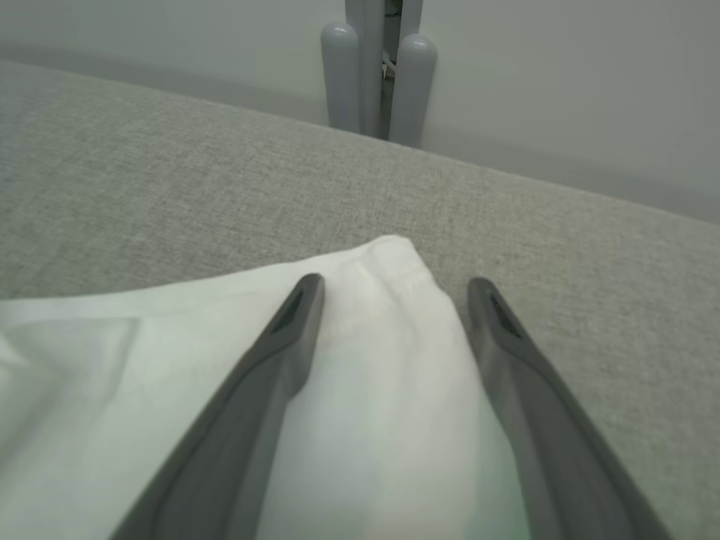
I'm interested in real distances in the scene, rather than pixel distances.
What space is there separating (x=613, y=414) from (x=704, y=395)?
0.036m

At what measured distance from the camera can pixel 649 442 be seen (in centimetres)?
9.8

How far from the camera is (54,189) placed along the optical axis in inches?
5.88

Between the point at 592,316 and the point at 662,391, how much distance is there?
3.1 cm

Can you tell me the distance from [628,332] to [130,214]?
18.4 cm

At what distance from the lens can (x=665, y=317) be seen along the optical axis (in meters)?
0.123

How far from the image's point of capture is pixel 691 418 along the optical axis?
10.3 cm

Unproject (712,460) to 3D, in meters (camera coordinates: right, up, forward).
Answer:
(0.104, -0.057, 0.096)

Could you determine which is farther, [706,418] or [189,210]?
[189,210]

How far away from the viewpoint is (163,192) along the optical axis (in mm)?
148

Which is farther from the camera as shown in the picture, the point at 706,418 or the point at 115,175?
the point at 115,175

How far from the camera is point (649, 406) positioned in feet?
0.344

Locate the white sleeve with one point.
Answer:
(371, 376)

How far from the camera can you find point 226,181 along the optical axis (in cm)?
14.9

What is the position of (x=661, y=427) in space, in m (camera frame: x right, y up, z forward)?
(0.091, -0.048, 0.101)

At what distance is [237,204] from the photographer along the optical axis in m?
0.143

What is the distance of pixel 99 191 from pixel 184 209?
0.036 meters
